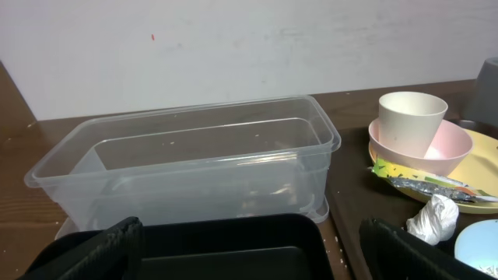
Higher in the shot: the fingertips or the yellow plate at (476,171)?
In the shot, the yellow plate at (476,171) appears higher than the fingertips.
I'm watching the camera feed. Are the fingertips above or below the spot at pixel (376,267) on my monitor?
The fingertips appear above the spot at pixel (376,267) in the shot.
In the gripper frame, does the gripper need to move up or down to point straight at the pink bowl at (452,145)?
To aim directly at the pink bowl at (452,145), the end effector must shift, in its own frame, down.
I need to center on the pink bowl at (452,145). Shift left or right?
The pink bowl at (452,145)? right.
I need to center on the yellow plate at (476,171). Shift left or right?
The yellow plate at (476,171)? right.
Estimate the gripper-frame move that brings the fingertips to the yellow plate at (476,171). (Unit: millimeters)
It's 295 millimeters right, 109 millimeters down and 206 millimeters forward.
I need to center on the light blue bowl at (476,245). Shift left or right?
The light blue bowl at (476,245)? right.
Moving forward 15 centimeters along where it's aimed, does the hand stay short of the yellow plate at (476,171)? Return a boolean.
true
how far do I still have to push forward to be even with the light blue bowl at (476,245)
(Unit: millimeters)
About 88 millimeters, forward only.
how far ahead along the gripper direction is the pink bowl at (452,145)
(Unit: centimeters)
21.9 centimeters forward.
